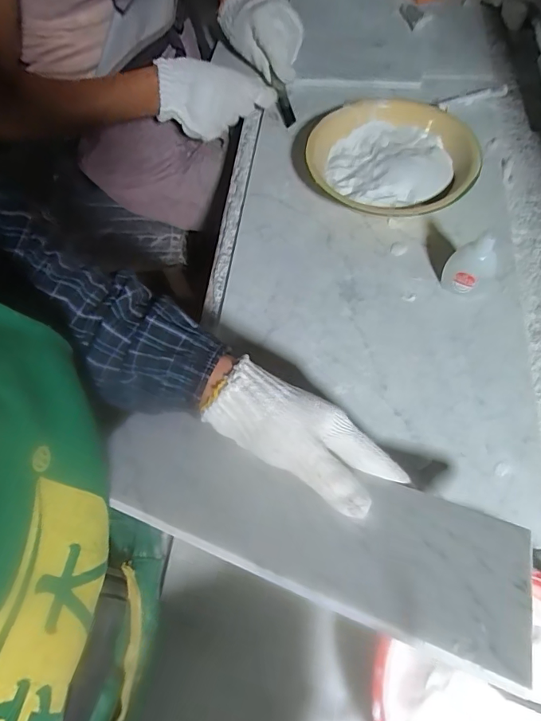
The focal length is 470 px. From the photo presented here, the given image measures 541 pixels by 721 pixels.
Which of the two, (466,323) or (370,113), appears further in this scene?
(370,113)

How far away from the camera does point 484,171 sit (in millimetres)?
567

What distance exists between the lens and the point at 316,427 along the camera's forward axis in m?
0.32

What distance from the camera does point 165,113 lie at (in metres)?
0.57

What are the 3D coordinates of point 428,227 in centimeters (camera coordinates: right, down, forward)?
(17.3, -14.7, 51.5)

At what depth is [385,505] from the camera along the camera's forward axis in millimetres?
318

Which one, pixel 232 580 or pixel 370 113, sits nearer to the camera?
pixel 232 580

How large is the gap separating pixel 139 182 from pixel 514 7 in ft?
2.04

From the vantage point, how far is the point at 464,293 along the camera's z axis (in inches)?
19.01

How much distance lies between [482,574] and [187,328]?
0.24 m

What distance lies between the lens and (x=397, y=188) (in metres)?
0.51

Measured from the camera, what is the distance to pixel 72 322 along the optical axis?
0.32 metres

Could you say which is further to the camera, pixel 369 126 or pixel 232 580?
pixel 369 126

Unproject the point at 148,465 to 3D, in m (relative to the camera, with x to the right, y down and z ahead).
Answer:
(-0.090, 0.078, 0.343)

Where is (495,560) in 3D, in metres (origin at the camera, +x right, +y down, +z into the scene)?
(0.138, 0.123, 0.291)

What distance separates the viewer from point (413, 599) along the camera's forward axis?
0.884 ft

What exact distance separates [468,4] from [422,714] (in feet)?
3.04

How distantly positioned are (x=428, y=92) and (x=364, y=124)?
0.15 m

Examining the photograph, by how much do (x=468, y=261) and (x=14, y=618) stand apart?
1.438ft

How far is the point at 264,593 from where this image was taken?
35.6cm

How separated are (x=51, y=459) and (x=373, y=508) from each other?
0.20 meters

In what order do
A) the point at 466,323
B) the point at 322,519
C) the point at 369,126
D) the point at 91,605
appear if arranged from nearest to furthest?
the point at 91,605 → the point at 322,519 → the point at 466,323 → the point at 369,126

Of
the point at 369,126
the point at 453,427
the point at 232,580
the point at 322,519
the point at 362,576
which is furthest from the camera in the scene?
the point at 369,126
